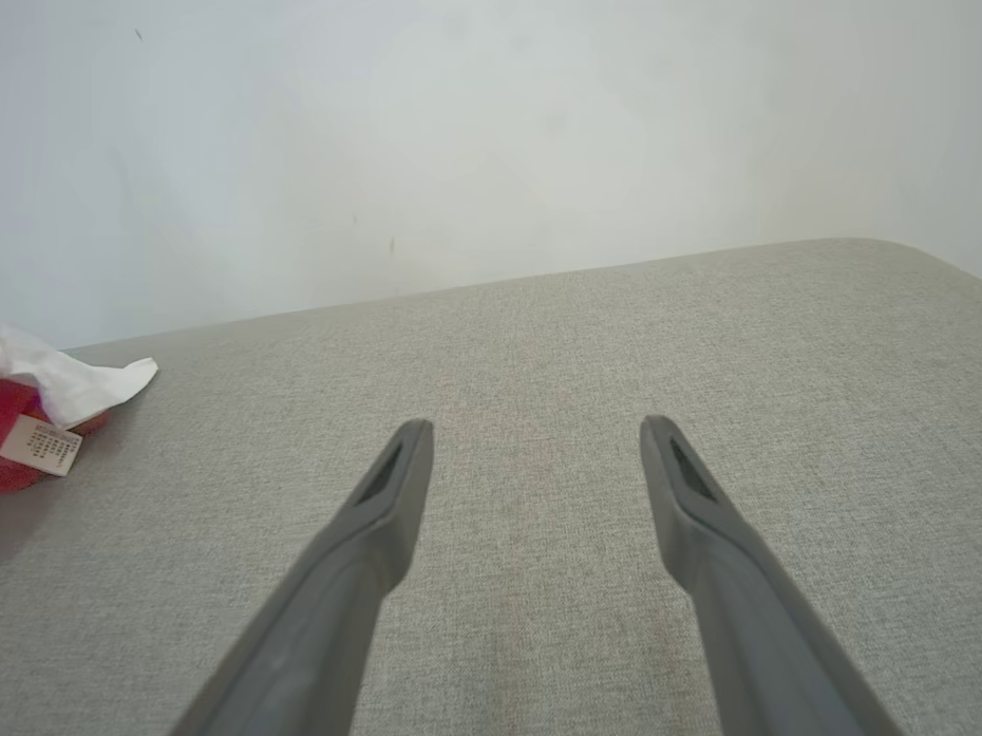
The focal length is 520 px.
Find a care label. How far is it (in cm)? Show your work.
Position in the image: (40, 447)
Endpoints: (8, 434), (75, 459)
Apparent size = √((75 - 8)² + (459 - 434)²) = 72 px
Physical size ≈ 3.4 cm
Depth = focal length · physical size / apparent size = 520 · 3.4 / 72 = 24.6 cm
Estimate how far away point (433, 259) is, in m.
0.628
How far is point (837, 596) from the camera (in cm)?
17.7
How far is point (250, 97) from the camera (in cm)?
52.8
